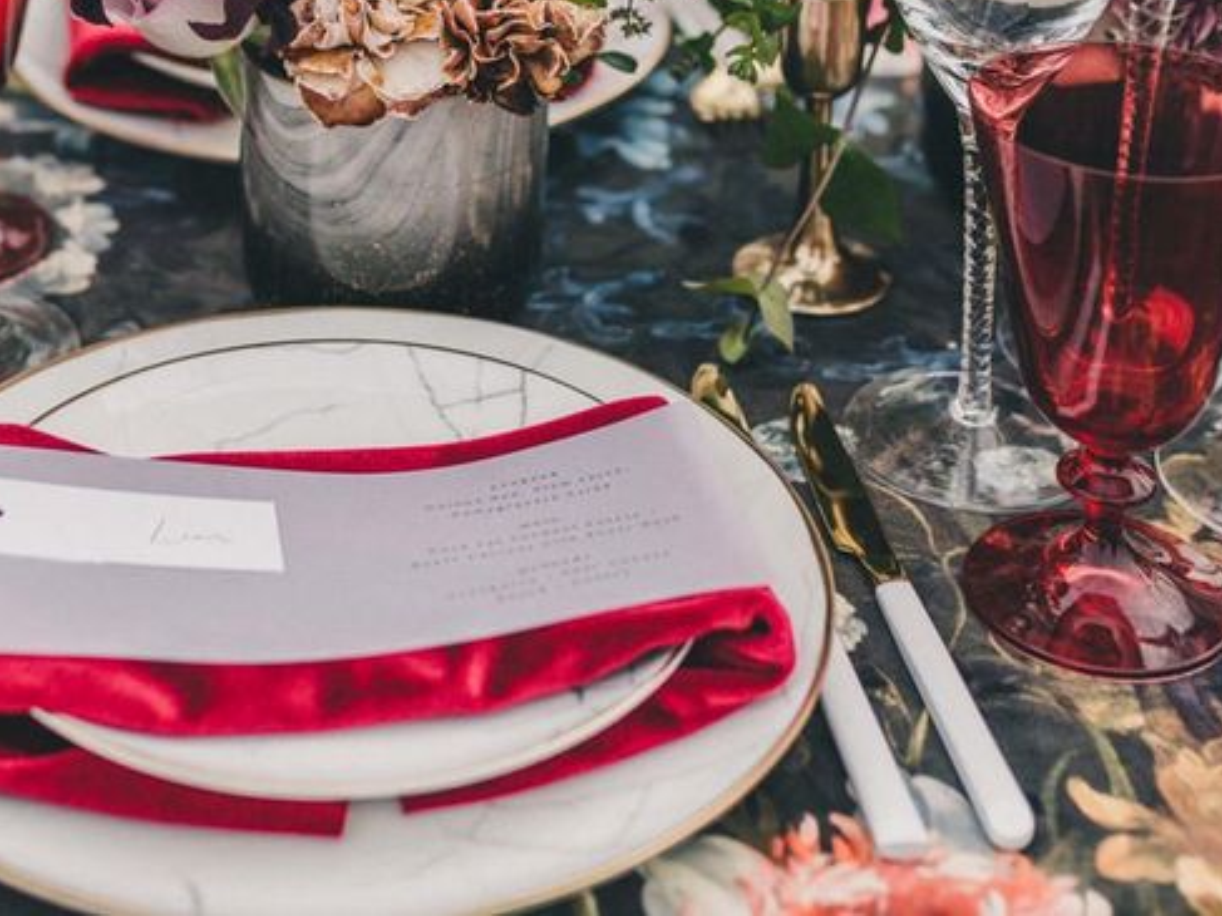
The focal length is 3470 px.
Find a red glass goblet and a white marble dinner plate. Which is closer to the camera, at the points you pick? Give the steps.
Red glass goblet: at (1122, 330), depth: about 96.0 cm
White marble dinner plate: at (222, 134), depth: about 127.4 cm
Depths: 96.0 < 127.4
Closer: red glass goblet
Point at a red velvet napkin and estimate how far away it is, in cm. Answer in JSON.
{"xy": [289, 698], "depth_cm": 90.5}
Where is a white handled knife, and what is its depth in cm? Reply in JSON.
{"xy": [909, 626], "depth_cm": 98.6}
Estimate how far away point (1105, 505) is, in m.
1.008
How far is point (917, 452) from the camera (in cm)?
109.3
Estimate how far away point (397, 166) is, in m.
1.110
